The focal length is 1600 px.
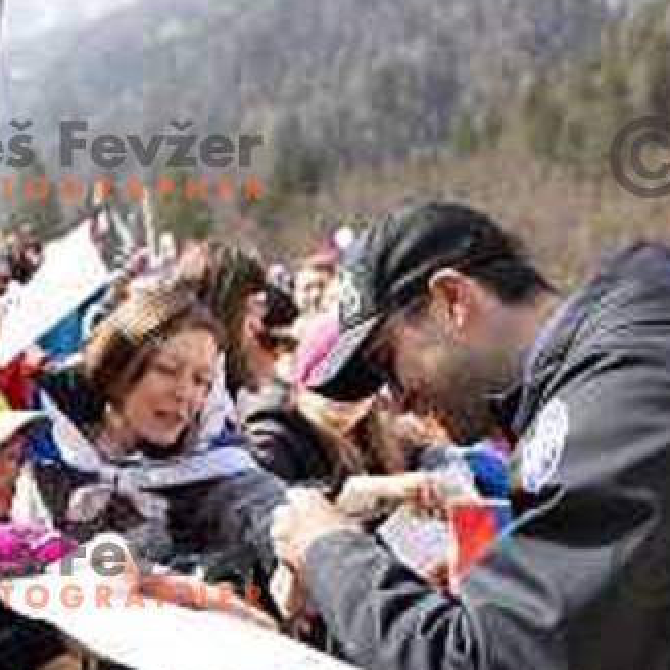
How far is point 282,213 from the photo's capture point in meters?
12.7

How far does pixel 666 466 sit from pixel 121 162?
162cm

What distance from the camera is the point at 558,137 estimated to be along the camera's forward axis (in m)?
16.5

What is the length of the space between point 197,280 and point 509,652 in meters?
2.22

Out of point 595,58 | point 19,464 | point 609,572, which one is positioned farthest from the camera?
point 595,58

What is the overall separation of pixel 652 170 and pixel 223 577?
0.99 m

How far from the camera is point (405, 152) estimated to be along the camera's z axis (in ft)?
78.2

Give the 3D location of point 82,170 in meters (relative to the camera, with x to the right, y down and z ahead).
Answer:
(-0.62, -0.40, 3.91)

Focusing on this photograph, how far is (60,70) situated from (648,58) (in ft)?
121

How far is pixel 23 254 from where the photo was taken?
861 centimetres

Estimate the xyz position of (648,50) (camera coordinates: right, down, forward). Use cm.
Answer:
(345, -315, 1801)

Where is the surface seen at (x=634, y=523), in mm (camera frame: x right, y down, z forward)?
(275, 174, 1492)

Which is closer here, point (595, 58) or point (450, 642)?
point (450, 642)

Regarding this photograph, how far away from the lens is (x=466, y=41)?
113 ft

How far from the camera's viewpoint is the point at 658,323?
163 cm

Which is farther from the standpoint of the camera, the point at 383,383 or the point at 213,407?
the point at 213,407

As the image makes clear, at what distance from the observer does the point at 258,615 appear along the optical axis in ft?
5.15

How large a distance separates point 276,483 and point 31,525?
2.44 ft

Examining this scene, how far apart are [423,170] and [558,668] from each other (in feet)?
59.7

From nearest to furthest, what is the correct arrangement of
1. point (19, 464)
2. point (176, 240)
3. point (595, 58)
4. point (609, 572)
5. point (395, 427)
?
point (609, 572), point (19, 464), point (395, 427), point (176, 240), point (595, 58)

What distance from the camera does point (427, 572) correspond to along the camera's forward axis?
97.1 inches

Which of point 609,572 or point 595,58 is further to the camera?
point 595,58

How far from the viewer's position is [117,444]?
2993 millimetres
